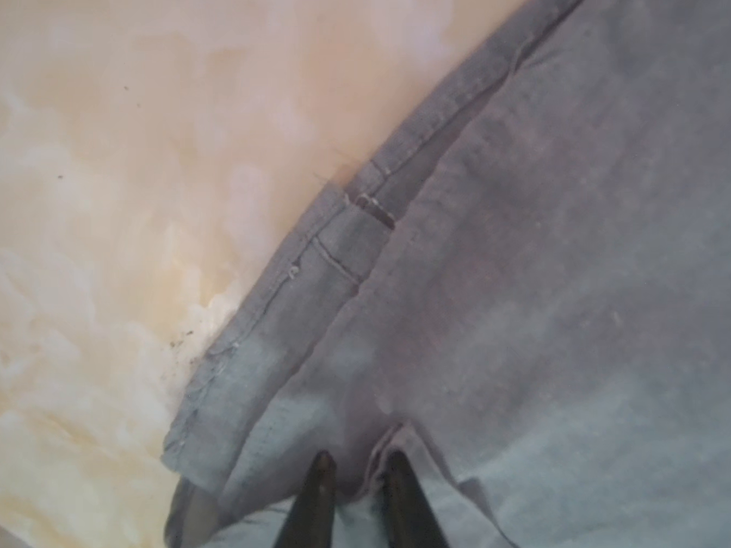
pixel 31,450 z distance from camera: 0.137 metres
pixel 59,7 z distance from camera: 0.086 metres
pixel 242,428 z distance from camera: 0.109 metres
